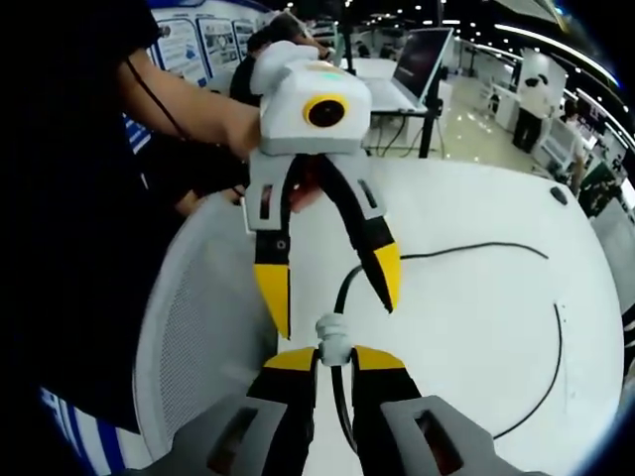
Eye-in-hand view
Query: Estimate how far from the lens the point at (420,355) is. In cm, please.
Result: 25.2 cm
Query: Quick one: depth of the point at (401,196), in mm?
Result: 427 mm
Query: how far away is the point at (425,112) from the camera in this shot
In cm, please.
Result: 39.6 cm
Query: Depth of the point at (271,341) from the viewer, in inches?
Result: 11.8 in
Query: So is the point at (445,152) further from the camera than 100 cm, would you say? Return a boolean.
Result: true
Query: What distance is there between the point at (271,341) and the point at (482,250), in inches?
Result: 16.6 in
